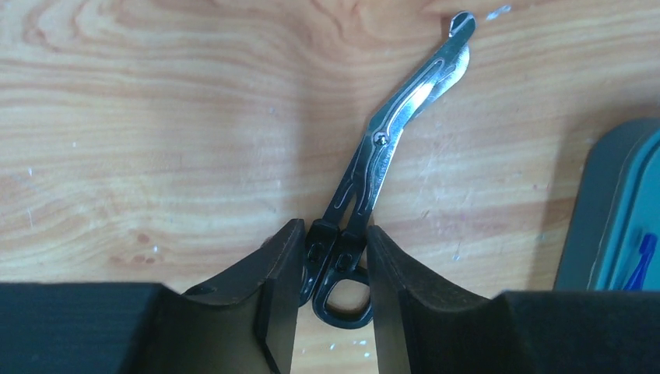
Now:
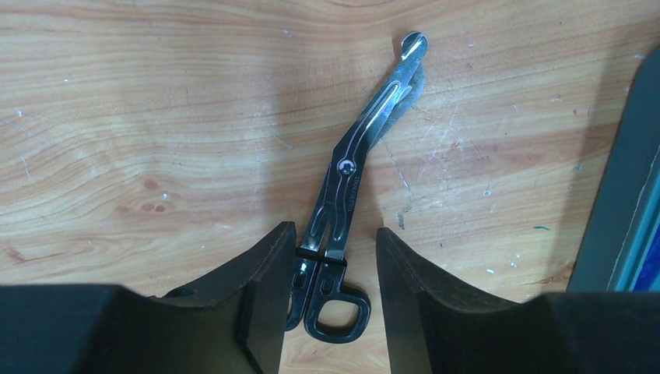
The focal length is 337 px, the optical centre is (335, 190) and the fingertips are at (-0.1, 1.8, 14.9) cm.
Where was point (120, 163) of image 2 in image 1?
[116, 218]
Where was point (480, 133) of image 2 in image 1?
[448, 203]
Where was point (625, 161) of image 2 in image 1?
[582, 234]
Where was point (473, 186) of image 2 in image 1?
[443, 251]
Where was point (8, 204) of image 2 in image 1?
[10, 251]
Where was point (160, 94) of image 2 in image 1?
[157, 159]
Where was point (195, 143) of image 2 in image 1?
[186, 204]
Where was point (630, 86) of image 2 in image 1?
[584, 166]
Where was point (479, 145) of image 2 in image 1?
[447, 214]
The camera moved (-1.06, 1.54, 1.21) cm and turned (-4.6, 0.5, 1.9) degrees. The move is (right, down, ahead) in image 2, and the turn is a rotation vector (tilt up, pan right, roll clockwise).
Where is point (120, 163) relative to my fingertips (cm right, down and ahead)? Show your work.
Match in image 1: (116, 218)
Lens distortion: small
With the camera's turn undone = (116, 218) rotated by (4.6, -0.5, -1.9) degrees = (113, 198)
Disparity in y = 198 - 163 = 35 px
Pixels from centre = 198 - 190 = 8 px
Depth = (focal length * move down - pixels from centre * move ahead) / disparity = (337 * 1.54 - 8 * 1.21) / 35 = (518.98 - 9.68) / 35 = 509.3 / 35 = 14.6 cm
Right of the camera ~ -9.5 cm
Down from the camera ~ -1.2 cm
From the fingertips = (right, down, depth) - fingertips = (-9.5, -1.2, 14.6) - (-0.1, 1.8, 14.9) = (-9.4, -3.0, -0.3) cm
If I closed now, would that point be between the fingertips? no
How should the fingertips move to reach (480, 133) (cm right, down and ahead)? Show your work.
Match in image 1: (448, 203)
Lens distortion: small
With the camera's turn undone = (448, 203) rotated by (4.6, -0.5, -1.9) degrees = (445, 172)
Disparity in y = 172 - 133 = 39 px
Pixels from centre = 172 - 190 = -18 px
Depth = (focal length * move down - pixels from centre * move ahead) / disparity = (337 * 1.54 - (-18) * 1.21) / 39 = (518.98 - (-21.78)) / 39 = 540.76 / 39 = 13.9 cm
Right of the camera = (x - centre x) * depth / focal length = (480 - 335) * 13.9 / 337 = 6.0 cm
Down from the camera = (y - centre y) * depth / focal length = (133 - 190) * 13.9 / 337 = -2.4 cm
From the fingertips = (right, down, depth) - fingertips = (6.0, -2.4, 13.9) - (-0.1, 1.8, 14.9) = (6.1, -4.2, -1.0) cm
If I closed now, would that point be between the fingertips? no
